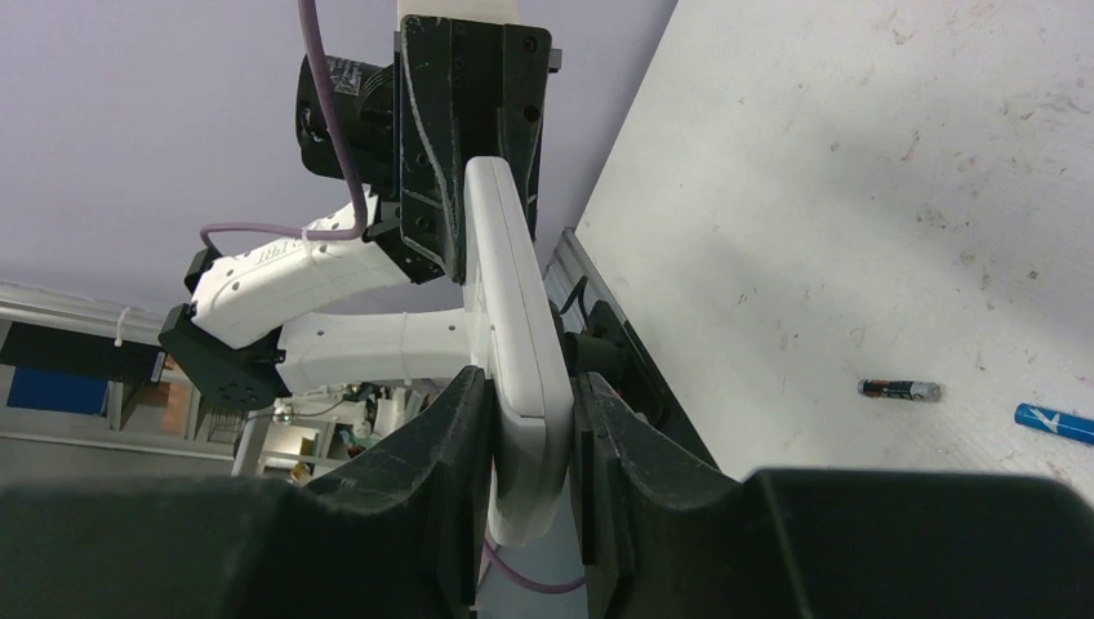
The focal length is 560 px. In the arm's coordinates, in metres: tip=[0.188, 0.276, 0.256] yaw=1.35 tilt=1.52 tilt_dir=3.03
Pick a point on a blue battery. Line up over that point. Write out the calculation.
Blue battery: pixel (1046, 419)
Going straight down, the gripper lands at: (1062, 485)
Offset right in the picture ≈ 0.010 m (measured parallel to the ground, though from here the point appears left of the landing spot)
Offset up in the picture ≈ 0.025 m
Picture right, in the arm's axes = (cos(yaw), sin(yaw)) = (cos(1.35), sin(1.35)) = (0.219, 0.976)
Picture up, in the arm's axes = (-sin(yaw), cos(yaw)) = (-0.976, 0.219)
Move = offset right * picture right + offset up * picture up = 0.010 * (0.219, 0.976) + 0.025 * (-0.976, 0.219) = (-0.022, 0.015) m
New position = tip + move = (0.188, 0.276) + (-0.022, 0.015) = (0.166, 0.291) m
Length of the move = sqrt((-0.022)^2 + 0.015^2) = 0.027 m
Lined up before the move (within 0.02 m)? 0.027 >= 0.02, so no
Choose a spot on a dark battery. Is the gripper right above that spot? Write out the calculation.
Dark battery: pixel (902, 390)
Going straight down, the gripper lands at: (1062, 485)
Offset right in the picture ≈ -0.046 m
Offset up in the picture ≈ 0.062 m
Picture right, in the arm's axes = (cos(yaw), sin(yaw)) = (cos(1.35), sin(1.35)) = (0.219, 0.976)
Picture up, in the arm's axes = (-sin(yaw), cos(yaw)) = (-0.976, 0.219)
Move = offset right * picture right + offset up * picture up = -0.046 * (0.219, 0.976) + 0.062 * (-0.976, 0.219) = (-0.071, -0.031) m
New position = tip + move = (0.188, 0.276) + (-0.071, -0.031) = (0.117, 0.245) m
Length of the move = sqrt((-0.071)^2 + (-0.031)^2) = 0.077 m
Lined up (within 0.02 m)? 0.077 >= 0.02, so no
